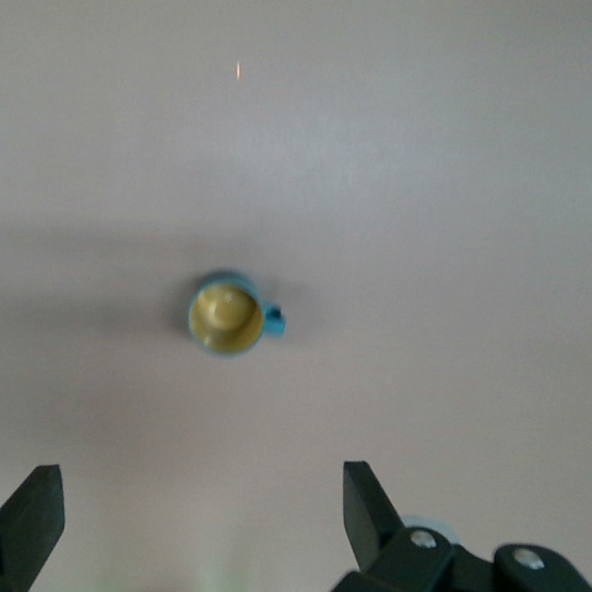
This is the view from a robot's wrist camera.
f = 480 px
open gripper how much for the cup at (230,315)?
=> 92mm
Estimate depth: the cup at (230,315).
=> 585mm
